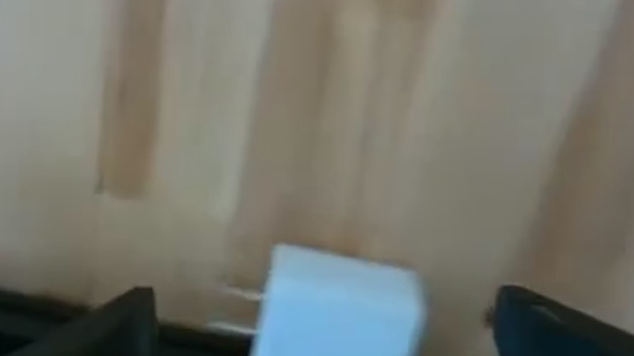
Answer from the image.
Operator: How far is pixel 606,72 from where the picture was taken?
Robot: 151mm.
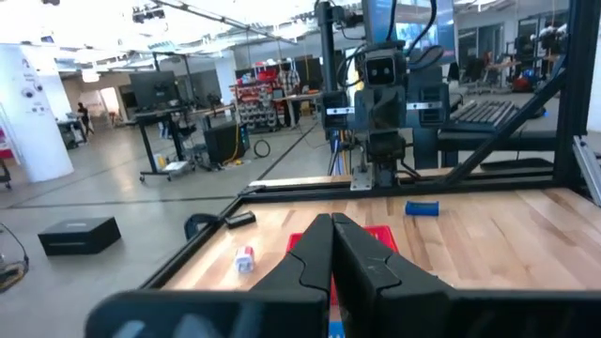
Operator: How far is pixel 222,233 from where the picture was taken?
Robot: 643mm.
